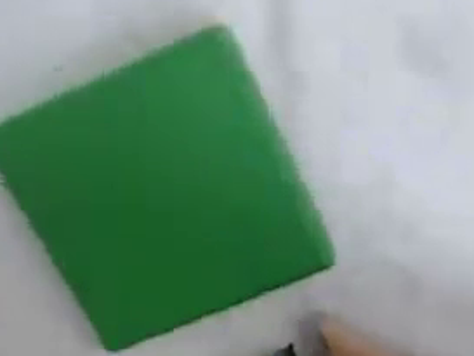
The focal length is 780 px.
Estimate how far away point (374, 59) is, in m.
0.108
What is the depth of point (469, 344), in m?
0.121
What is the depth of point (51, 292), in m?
0.118
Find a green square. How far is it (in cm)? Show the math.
Pixel: (157, 183)
Edges: (45, 249), (283, 139)
Span in the image = √((283 − 45)² + (249 − 139)²) = 262 px
Actual span ≈ 3.6 cm
Depth = focal length × actual span ÷ span in the image = 780 × 3.6 ÷ 262 = 10.7 cm
